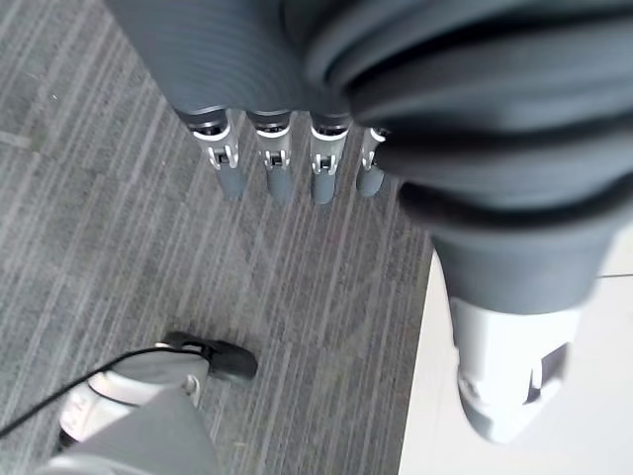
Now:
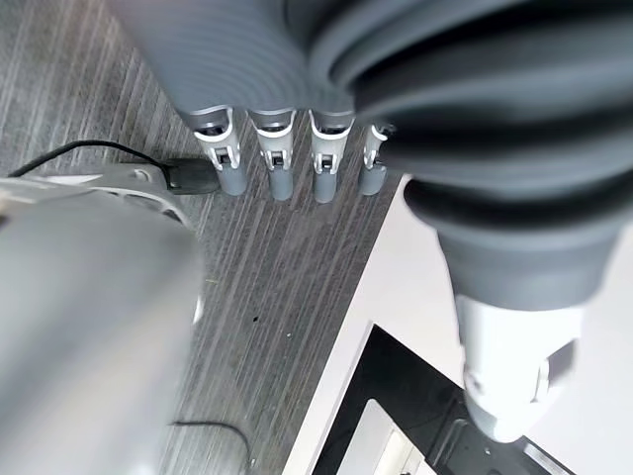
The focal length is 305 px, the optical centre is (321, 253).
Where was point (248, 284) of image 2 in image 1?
[280, 441]
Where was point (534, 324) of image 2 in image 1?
on the gripper
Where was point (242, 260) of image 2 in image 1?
[272, 412]
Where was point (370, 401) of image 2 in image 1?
out of view
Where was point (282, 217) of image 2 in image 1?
[310, 357]
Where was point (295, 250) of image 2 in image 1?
[327, 392]
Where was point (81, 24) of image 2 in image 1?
[130, 217]
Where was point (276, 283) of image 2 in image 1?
[311, 435]
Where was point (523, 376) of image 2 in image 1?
on the gripper
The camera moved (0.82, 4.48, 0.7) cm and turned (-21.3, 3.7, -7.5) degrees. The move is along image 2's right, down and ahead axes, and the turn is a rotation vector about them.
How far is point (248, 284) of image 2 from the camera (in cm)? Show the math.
Same point in image 1: (280, 441)
Lens distortion: small
Without the rotation = (280, 441) rotated by (21.3, -3.7, 7.5) degrees = (252, 303)
Shift in y = 303 − 284 = 19 px
Pixels from centre = 303 − 253 = 50 px
Depth = (focal length × move down − pixels from centre × move ahead) / shift = (305 × 4.48 − 50 × 0.7) / 19 = (1366.4 − 35) / 19 = 1331.4 / 19 = 70.1 cm
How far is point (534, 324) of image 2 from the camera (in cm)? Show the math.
Same point in image 1: it moves with the camera, so can't triangulate
Depth by eye ≈ 5.4 cm
